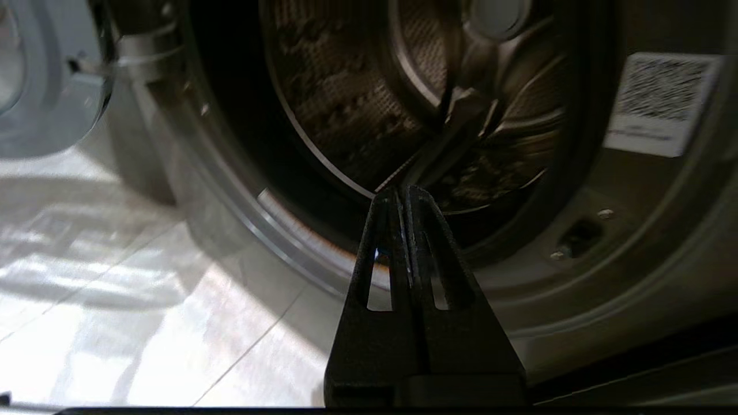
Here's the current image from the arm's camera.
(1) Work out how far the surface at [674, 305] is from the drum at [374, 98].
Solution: Approx. 55.4 cm.
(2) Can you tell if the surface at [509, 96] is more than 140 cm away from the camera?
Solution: No.
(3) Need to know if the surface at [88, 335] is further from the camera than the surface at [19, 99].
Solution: Yes.
